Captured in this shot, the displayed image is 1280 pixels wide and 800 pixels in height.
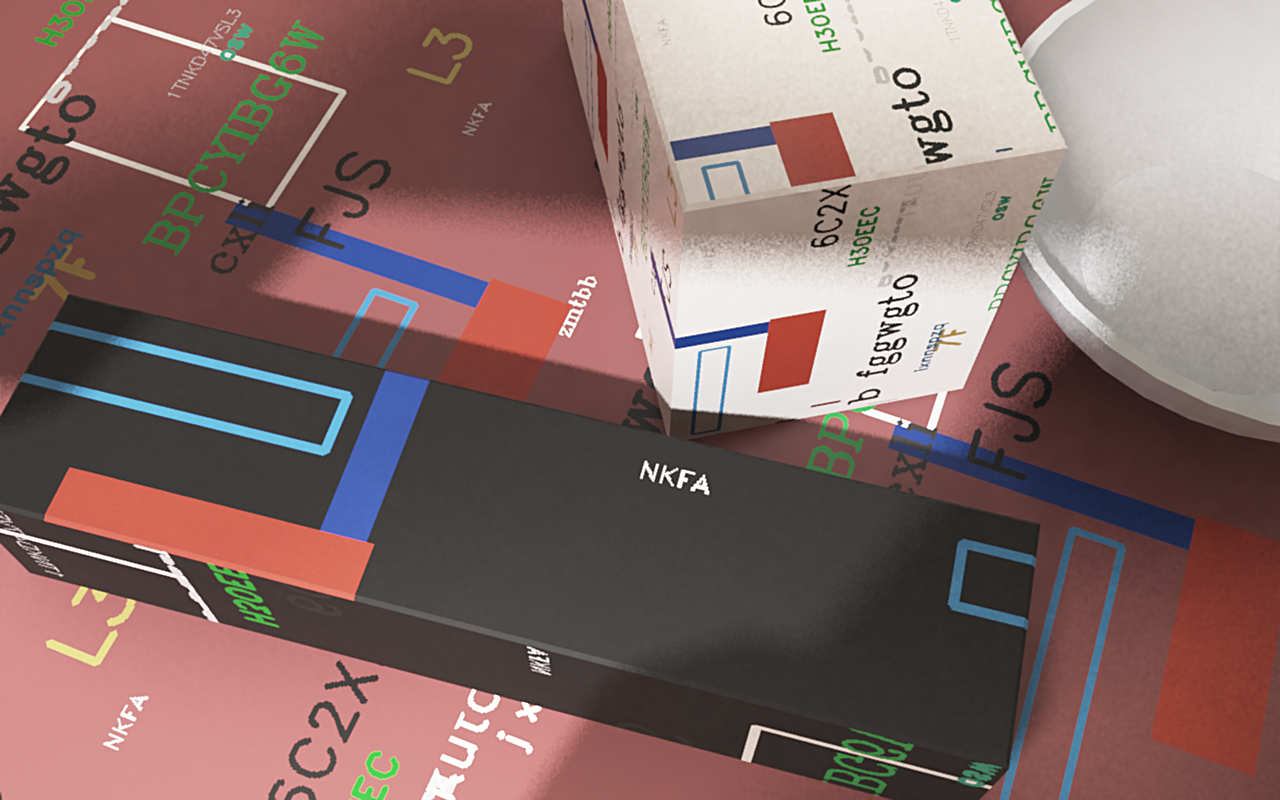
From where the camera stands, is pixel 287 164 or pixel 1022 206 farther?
pixel 287 164

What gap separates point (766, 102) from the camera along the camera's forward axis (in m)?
0.228

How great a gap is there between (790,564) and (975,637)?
0.108 feet

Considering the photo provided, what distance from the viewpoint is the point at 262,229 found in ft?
1.030

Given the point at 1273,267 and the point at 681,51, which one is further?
the point at 1273,267

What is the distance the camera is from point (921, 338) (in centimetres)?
27.1

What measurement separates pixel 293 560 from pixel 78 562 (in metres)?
0.050

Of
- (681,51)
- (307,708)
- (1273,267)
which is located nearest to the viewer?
(681,51)

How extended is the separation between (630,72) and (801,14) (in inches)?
1.26

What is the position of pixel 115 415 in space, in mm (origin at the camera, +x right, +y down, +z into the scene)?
(-95, 3, 248)

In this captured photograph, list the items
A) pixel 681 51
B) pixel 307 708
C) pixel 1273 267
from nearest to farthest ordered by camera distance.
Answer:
pixel 681 51 → pixel 307 708 → pixel 1273 267

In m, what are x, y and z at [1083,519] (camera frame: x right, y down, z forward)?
(0.091, 0.025, 0.280)

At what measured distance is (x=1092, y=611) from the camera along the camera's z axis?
0.888 feet

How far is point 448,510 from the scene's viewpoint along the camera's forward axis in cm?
24.0

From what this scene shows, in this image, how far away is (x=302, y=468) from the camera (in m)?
0.243

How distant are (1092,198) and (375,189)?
166 millimetres

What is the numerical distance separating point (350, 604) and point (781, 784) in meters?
0.086

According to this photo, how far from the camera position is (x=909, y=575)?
23.5 centimetres

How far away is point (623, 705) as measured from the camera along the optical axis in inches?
9.61

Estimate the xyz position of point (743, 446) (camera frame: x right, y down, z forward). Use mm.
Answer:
(22, 10, 288)

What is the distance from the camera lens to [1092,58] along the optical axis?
308 mm

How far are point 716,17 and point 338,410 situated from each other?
97 mm
